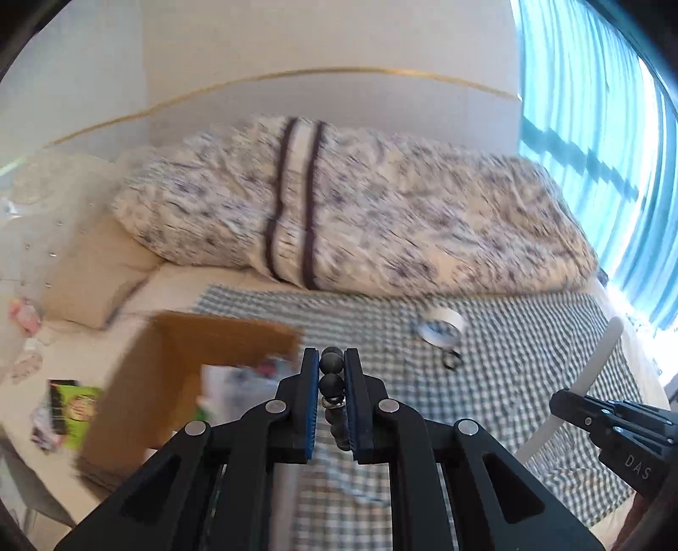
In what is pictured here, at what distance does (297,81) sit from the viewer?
3.016 feet

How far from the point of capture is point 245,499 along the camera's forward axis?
40 mm

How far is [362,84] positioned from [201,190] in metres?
0.863

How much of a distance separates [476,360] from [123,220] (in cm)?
98.1

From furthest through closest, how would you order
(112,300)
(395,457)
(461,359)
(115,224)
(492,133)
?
(492,133) → (115,224) → (112,300) → (461,359) → (395,457)

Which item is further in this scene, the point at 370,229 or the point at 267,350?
the point at 370,229

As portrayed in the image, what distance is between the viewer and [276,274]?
0.575m

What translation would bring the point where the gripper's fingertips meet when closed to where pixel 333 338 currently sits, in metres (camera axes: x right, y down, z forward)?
(0.008, 0.054, 0.345)

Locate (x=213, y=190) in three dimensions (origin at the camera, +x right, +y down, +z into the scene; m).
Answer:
(-0.340, -0.289, 0.672)

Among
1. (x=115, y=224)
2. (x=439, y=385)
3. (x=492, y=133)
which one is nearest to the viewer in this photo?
(x=439, y=385)

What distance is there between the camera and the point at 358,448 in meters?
0.062

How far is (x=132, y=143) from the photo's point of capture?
944 mm

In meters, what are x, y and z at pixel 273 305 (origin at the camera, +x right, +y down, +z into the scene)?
(-0.116, 0.033, 0.535)

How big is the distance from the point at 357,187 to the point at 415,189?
0.171m

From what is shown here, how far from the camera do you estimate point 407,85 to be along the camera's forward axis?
2.871ft

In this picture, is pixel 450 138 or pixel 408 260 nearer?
pixel 408 260

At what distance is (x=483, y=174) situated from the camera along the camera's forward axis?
2.134ft

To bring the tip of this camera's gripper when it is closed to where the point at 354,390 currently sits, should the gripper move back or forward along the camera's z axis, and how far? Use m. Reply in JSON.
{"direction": "back", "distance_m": 0.045}

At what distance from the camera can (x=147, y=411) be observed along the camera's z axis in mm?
273

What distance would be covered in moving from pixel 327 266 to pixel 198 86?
128.7 cm

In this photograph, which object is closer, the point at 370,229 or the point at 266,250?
the point at 266,250

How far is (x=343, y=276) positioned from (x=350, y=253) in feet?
0.177

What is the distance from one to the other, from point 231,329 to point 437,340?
35.5cm

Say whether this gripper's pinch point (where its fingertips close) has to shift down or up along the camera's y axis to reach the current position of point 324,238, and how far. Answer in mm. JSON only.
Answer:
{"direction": "up", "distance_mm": 150}

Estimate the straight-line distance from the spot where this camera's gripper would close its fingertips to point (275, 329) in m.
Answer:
0.181

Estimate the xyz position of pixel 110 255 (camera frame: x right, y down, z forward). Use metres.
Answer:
(-0.654, -0.103, 0.573)

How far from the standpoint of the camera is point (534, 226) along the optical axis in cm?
54.6
